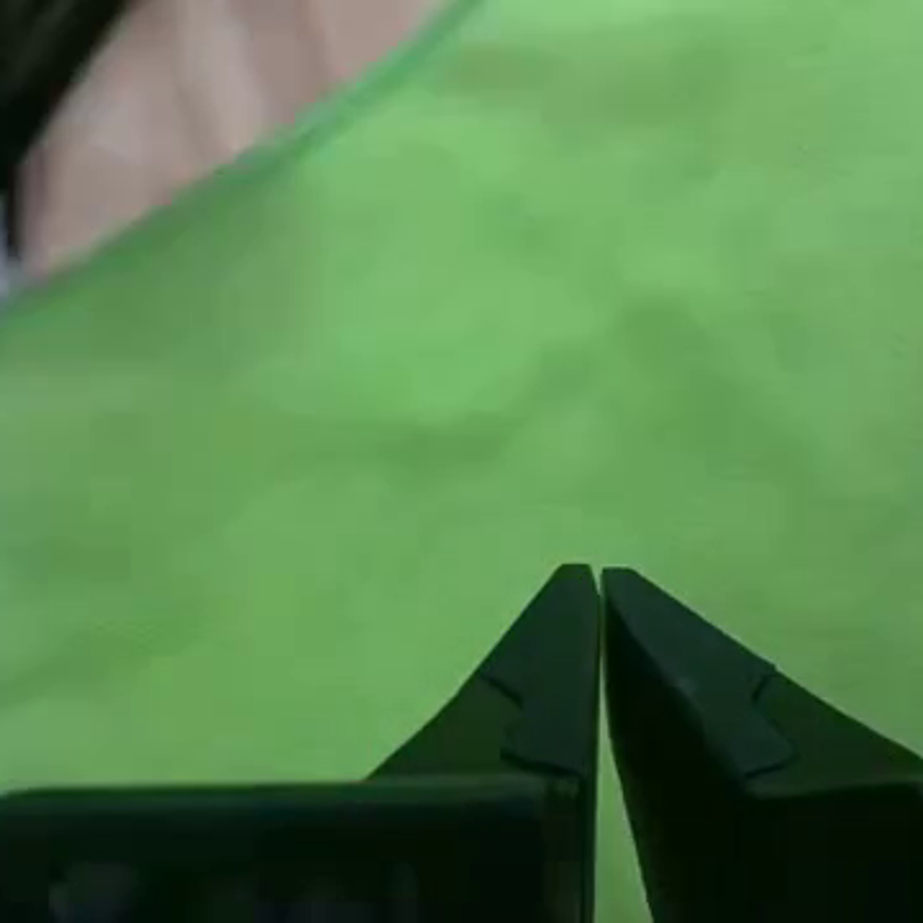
How would you describe where the lime green towel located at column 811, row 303 is, relative to the fingers, on all three gripper axes? I need it in cm. Leave out the unit. Count left and down and forward as positive. Answer: [-3.4, -3.2, +4.2]
